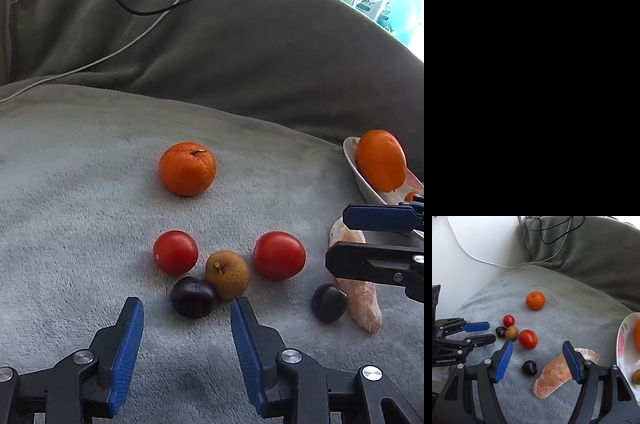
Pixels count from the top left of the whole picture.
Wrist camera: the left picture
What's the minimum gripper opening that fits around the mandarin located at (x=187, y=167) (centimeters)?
Approximately 4.0 centimeters
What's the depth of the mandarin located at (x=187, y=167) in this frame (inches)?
Approximately 7.1 inches
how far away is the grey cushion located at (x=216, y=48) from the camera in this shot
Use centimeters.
Approximately 26.9 centimeters
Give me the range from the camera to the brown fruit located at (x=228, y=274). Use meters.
Approximately 0.146 meters
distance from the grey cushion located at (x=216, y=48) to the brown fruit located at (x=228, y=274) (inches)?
Approximately 10.6 inches
